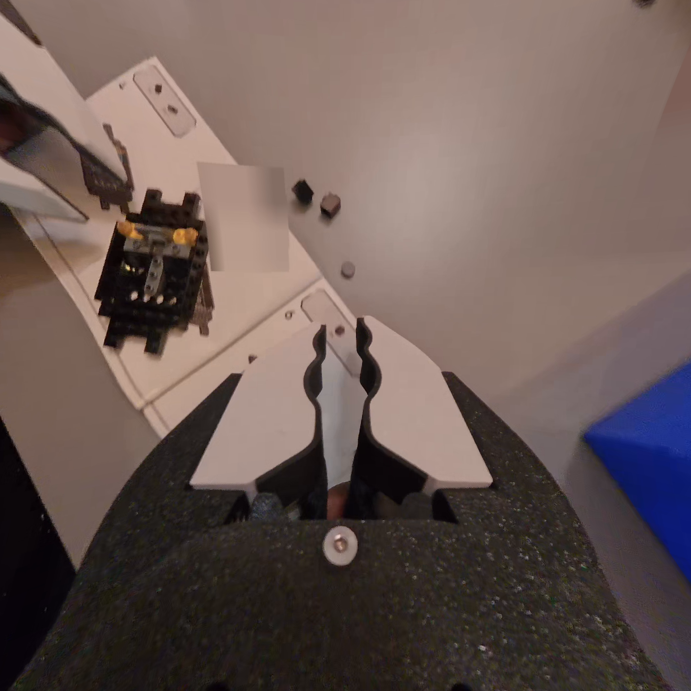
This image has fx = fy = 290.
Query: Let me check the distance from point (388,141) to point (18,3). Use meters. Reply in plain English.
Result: As the crow flies, point (388,141) to point (18,3) is 0.269 m.
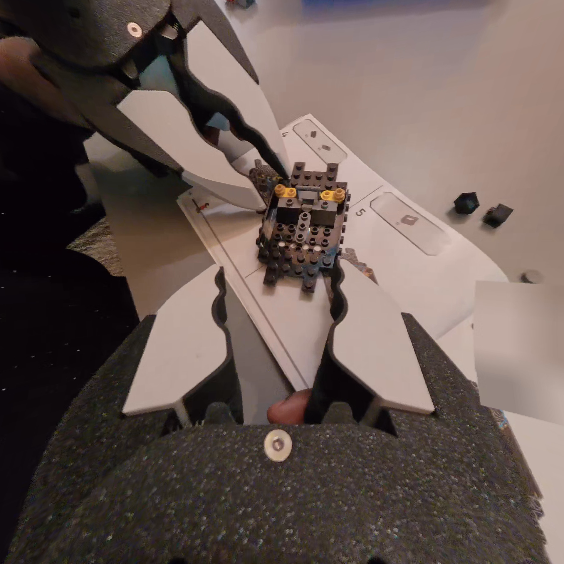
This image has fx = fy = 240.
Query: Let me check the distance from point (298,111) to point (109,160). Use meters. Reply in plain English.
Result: As the crow flies, point (298,111) to point (109,160) is 0.177 m.
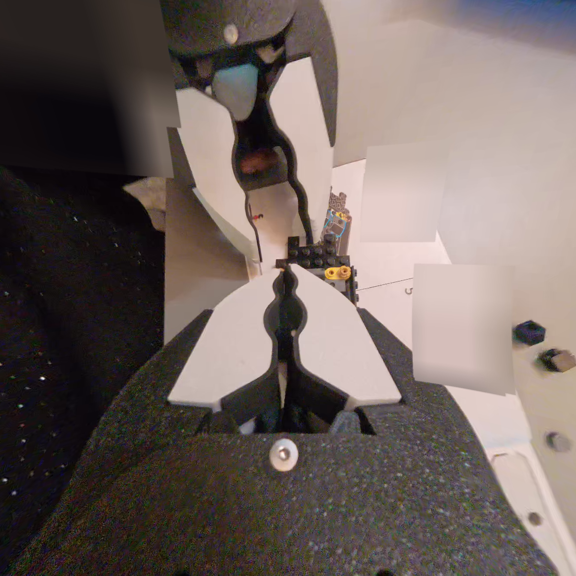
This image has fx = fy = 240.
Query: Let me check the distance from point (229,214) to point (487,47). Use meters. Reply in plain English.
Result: As the crow flies, point (229,214) to point (487,47) is 0.241 m.
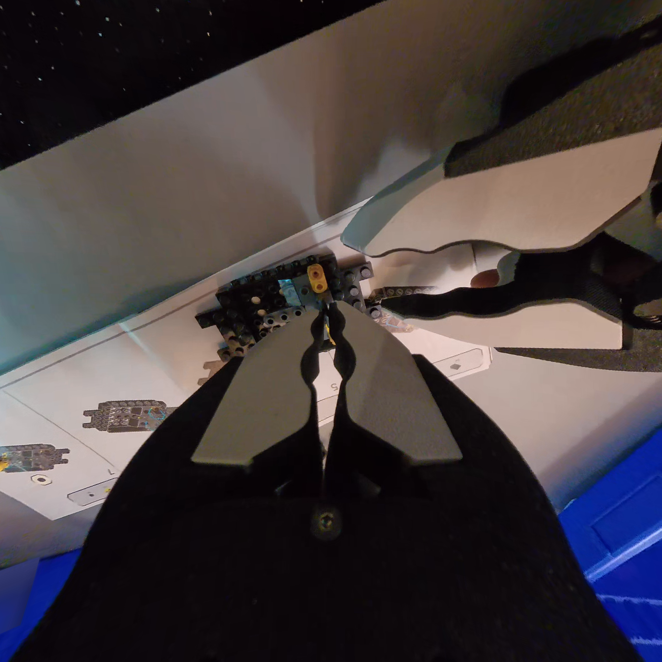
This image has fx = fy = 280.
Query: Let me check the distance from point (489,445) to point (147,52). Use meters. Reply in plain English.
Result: As the crow flies, point (489,445) to point (147,52) is 0.170 m.
